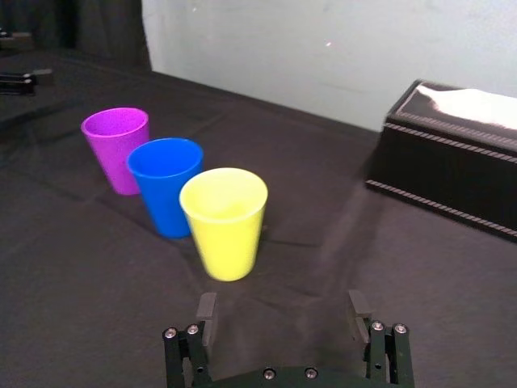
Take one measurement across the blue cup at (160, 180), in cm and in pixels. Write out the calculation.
Real size ≈ 8.4 cm
Endpoints: (153, 223), (169, 137)
Size in pixels = √((169 − 153)² + (223 − 137)²) = 87 px
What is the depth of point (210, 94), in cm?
59.0
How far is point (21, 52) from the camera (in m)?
0.758
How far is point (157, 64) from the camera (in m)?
1.061
